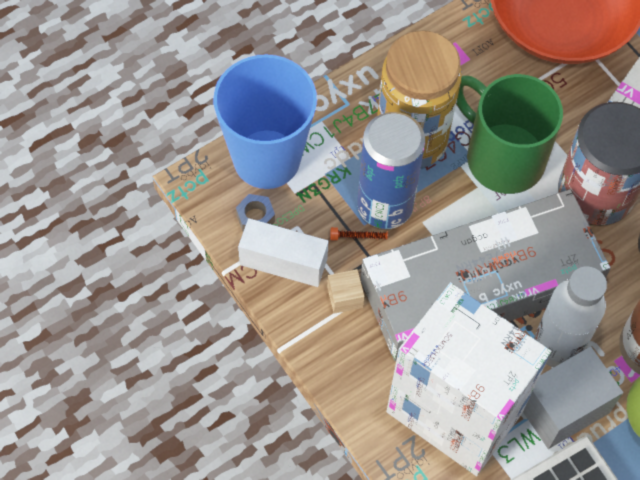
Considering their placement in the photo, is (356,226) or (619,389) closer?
(619,389)

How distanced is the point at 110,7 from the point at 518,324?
1.22m

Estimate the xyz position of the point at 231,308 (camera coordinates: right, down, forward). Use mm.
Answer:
(-130, 100, 2076)

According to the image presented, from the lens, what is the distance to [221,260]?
4.297ft

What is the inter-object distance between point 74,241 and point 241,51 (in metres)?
0.41

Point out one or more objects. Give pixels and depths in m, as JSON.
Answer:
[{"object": "can", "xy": [390, 169], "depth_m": 1.214}]

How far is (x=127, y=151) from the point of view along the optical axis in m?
2.18

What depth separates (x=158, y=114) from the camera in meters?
2.21

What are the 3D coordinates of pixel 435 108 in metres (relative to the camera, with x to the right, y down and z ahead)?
(0.102, -0.116, 1.248)

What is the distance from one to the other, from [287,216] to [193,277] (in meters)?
0.79

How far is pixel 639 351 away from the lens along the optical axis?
1.24 m

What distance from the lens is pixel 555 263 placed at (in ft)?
4.13

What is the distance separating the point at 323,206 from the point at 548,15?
311mm

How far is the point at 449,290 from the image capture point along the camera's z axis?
1127 mm

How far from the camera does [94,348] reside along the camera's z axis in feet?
6.71

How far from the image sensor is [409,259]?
1.26 meters

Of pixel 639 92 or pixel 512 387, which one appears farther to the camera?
pixel 639 92

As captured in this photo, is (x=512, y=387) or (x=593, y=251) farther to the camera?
(x=593, y=251)
